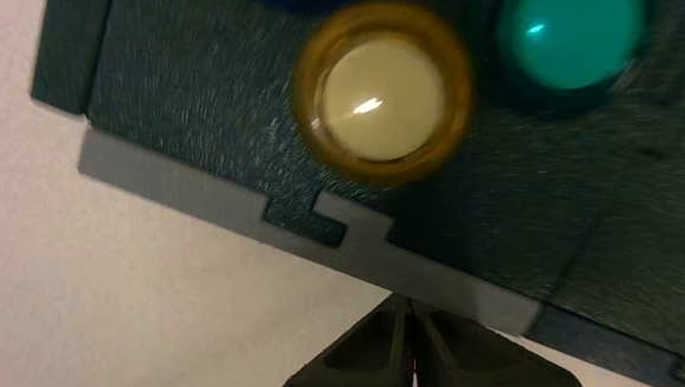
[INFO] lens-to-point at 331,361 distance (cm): 9
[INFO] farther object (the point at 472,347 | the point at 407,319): point at 407,319
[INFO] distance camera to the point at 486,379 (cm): 8
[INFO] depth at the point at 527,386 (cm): 8
